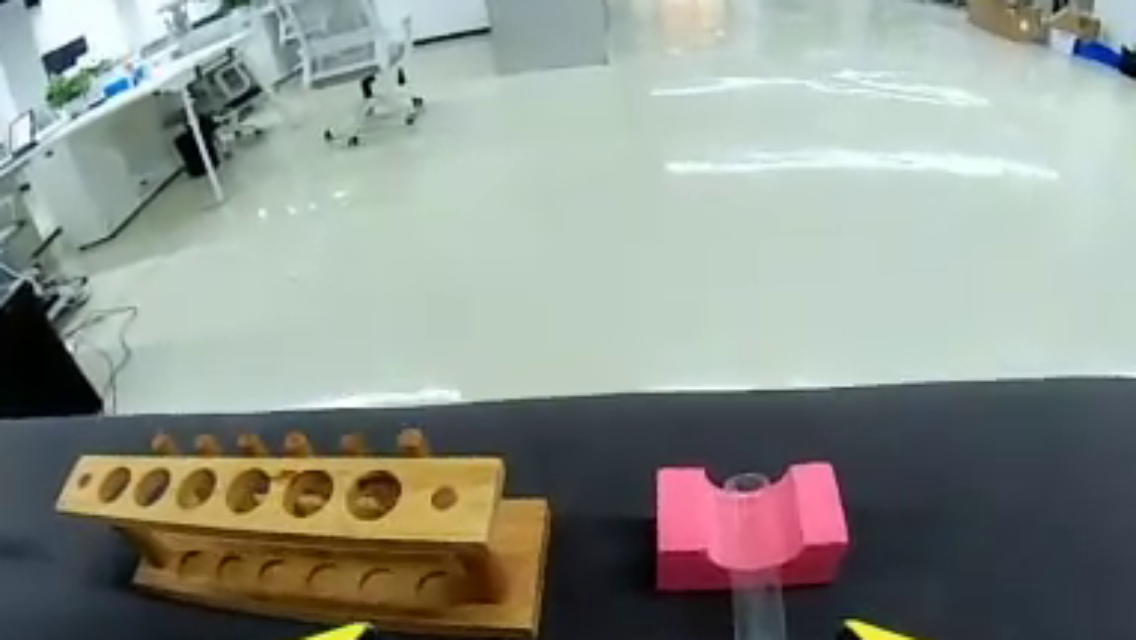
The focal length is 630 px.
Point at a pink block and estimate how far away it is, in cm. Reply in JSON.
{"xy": [718, 537], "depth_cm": 25.8}
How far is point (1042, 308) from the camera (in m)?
1.68
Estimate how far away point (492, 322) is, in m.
1.72
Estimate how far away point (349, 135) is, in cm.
288.1
